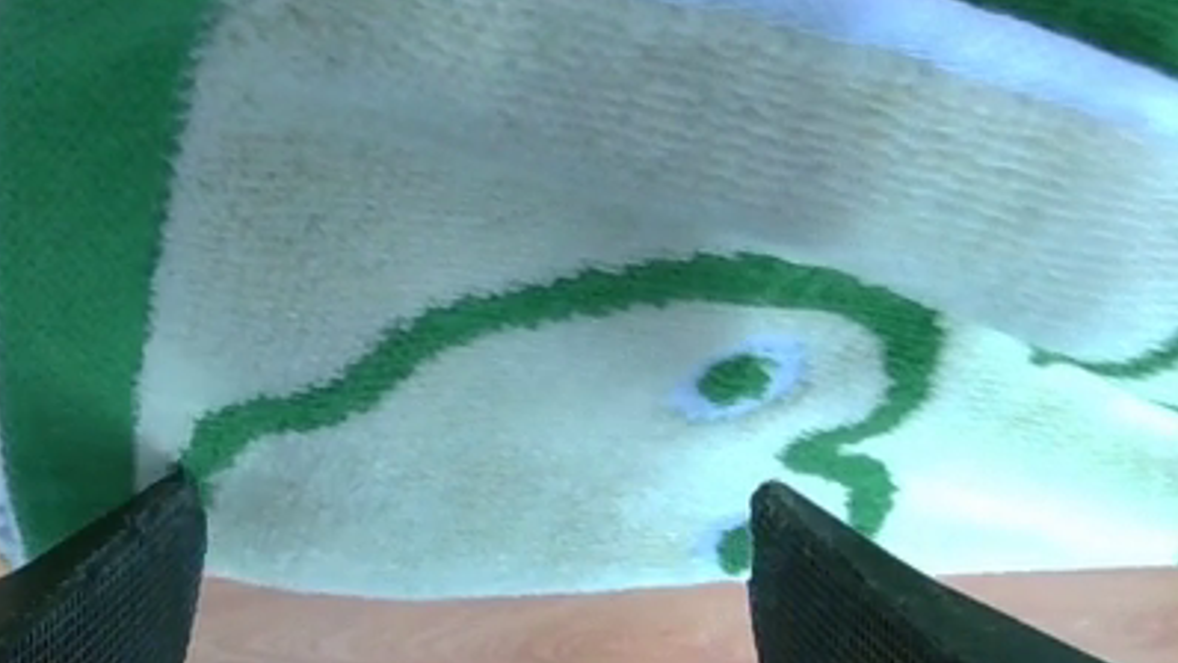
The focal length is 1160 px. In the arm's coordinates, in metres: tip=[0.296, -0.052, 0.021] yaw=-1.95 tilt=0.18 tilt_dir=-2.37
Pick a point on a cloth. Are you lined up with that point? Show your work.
Cloth: pixel (510, 164)
Going straight down, the gripper lands at: (462, 449)
Offset right in the picture ≈ 0.004 m
Offset up in the picture ≈ 0.054 m
Picture right, in the arm's axes = (cos(yaw), sin(yaw)) = (cos(-1.95), sin(-1.95)) = (-0.370, -0.929)
Picture up, in the arm's axes = (-sin(yaw), cos(yaw)) = (0.929, -0.370)
Move = offset right × picture right + offset up × picture up = 0.004 × (-0.370, -0.929) + 0.054 × (0.929, -0.370) = (0.049, -0.024) m
New position = tip + move = (0.296, -0.052) + (0.049, -0.024) = (0.345, -0.076) m
Length of the move = √(0.049² + (-0.024)²) = 0.055 m
Lined up (within 0.02 m)? 0.055 ≥ 0.02, so no
